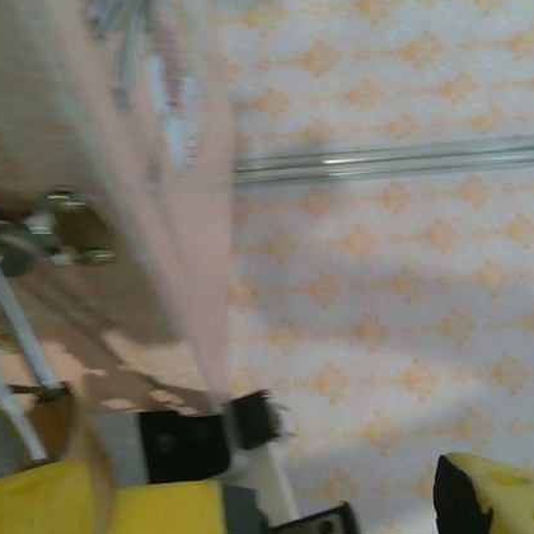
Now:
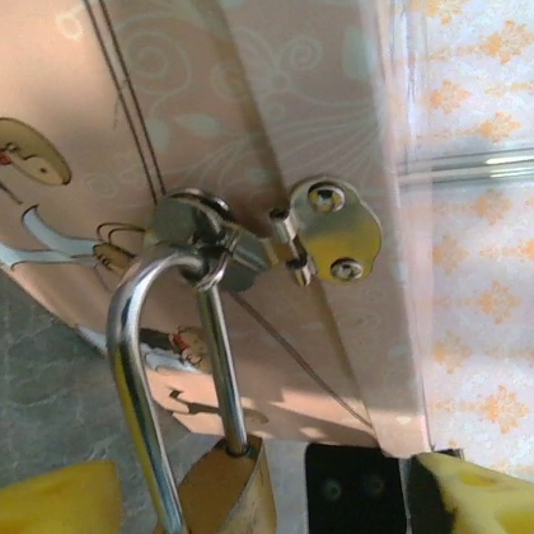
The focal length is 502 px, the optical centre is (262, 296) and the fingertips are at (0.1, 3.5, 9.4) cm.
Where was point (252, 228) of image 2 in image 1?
[14, 224]
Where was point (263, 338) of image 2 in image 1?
[49, 315]
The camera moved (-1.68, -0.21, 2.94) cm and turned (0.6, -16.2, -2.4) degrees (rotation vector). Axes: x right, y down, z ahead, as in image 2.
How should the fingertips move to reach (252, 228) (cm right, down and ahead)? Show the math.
In image 1: (14, 224)
Lens distortion: small
Corrected for the turn = (14, 224) rotated by (-0.6, 16.2, 2.4) degrees = (176, 229)
Parallax in x = 176 − 252 = -76 px
Pixels from centre = 176 − 262 = -86 px
Depth = (focal length × move right − pixels from centre × move ahead) ÷ parallax = (502 × (-1.68) − (-86) × 2.94) ÷ (-76) = (-843.36 − (-252.84)) ÷ (-76) = -590.52 ÷ (-76) = 7.8 cm
Right of the camera = (x − centre x) × depth ÷ focal length = (252 − 262) × 7.8 ÷ 502 = -0.2 cm
Down from the camera = (y − centre y) × depth ÷ focal length = (228 − 296) × 7.8 ÷ 502 = -1.1 cm
From the fingertips = (right, down, depth) − fingertips = (-0.2, -1.1, 7.8) − (0.1, 3.5, 9.4) = (-0.3, -4.6, -1.6) cm
If I closed now, would that point be between the fingertips? no
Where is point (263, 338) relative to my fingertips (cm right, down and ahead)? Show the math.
In image 1: (49, 315)
Lens distortion: small
Corrected for the turn = (49, 315) rotated by (-0.6, 16.2, 2.4) degrees = (201, 313)
Parallax in x = 201 − 263 = -62 px
Pixels from centre = 201 − 262 = -61 px
Depth = (focal length × move right − pixels from centre × move ahead) ÷ parallax = (502 × (-1.68) − (-61) × 2.94) ÷ (-62) = (-843.36 − (-179.34)) ÷ (-62) = -664.02 ÷ (-62) = 10.7 cm
Right of the camera = (x − centre x) × depth ÷ focal length = (263 − 262) × 10.7 ÷ 502 = 0.0 cm
Down from the camera = (y − centre y) × depth ÷ focal length = (338 − 296) × 10.7 ÷ 502 = 0.9 cm
From the fingertips = (right, down, depth) − fingertips = (0.0, 0.9, 10.7) − (0.1, 3.5, 9.4) = (-0.1, -2.6, 1.3) cm
If I closed now, would that point be between the fingertips? no
